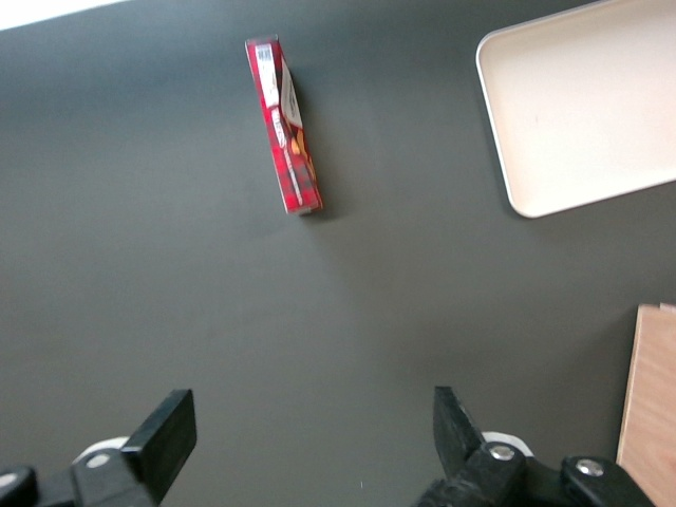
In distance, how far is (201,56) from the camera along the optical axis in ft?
1.948

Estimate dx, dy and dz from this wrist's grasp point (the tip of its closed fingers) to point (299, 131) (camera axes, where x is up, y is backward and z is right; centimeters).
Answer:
(22.0, -37.4, -4.2)

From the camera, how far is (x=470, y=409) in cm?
61.1

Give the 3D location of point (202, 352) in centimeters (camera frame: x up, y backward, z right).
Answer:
(-14.0, -61.5, -20.9)

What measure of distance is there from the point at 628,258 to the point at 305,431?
54.2 centimetres

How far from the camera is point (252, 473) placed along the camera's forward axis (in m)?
0.623

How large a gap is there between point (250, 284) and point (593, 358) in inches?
20.44

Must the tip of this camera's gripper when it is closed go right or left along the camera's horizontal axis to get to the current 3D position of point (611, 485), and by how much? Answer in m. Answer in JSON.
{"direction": "right", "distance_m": 0.071}

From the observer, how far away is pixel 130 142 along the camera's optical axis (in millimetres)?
602

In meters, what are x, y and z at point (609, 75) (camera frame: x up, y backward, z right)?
(0.262, -0.581, 0.384)

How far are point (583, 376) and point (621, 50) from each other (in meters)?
0.474

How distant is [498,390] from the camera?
0.608 m

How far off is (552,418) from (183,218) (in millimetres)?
627

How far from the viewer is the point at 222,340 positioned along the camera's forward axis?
2.013 feet

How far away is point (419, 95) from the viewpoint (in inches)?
23.18

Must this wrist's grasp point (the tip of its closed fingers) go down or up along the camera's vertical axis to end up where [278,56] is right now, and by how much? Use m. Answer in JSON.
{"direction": "up", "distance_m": 0.299}

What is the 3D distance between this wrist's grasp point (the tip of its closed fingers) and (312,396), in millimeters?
478

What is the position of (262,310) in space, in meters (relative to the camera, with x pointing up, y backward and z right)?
(-0.076, -0.610, -0.117)

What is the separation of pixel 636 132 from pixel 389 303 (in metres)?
0.432

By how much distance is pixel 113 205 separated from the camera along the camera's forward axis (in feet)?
1.993

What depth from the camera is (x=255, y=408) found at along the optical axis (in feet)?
2.026

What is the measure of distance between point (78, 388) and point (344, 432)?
0.413 m
